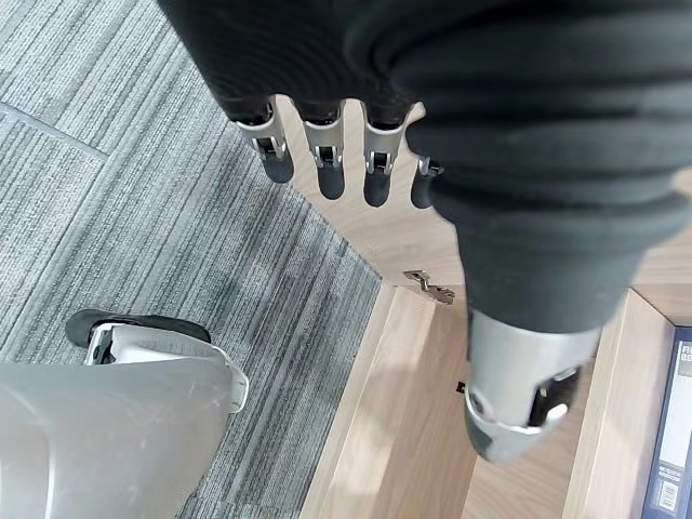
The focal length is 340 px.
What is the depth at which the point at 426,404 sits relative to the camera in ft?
2.204

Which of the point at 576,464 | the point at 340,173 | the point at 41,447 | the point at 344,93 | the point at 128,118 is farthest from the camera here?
the point at 128,118

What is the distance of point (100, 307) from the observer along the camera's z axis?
0.500 meters

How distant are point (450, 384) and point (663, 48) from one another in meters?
0.723

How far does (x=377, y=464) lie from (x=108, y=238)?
0.586m

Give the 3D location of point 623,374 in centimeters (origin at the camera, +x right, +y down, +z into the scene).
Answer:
(25.2, 9.0, 31.6)

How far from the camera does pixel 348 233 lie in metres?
0.616

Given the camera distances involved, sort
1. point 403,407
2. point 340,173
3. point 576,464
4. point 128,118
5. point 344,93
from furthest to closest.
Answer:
point 403,407 → point 128,118 → point 576,464 → point 340,173 → point 344,93

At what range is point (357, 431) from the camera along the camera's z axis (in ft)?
2.004

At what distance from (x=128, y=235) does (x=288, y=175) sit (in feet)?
1.511

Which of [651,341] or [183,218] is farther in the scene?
[183,218]

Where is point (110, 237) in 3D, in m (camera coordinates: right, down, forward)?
(-0.361, -0.061, 0.506)

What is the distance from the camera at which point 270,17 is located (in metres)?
0.060

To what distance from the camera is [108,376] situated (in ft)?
0.502

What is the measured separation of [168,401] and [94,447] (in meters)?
0.054

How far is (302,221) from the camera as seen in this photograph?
0.637m

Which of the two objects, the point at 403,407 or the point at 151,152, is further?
the point at 403,407

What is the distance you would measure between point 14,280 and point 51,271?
42 millimetres

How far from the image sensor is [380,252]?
604mm

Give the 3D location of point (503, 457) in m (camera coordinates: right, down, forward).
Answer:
(0.038, 0.045, 0.086)

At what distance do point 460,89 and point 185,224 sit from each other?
579mm

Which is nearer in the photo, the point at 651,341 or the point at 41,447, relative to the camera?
the point at 41,447

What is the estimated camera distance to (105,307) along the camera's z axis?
0.503 meters
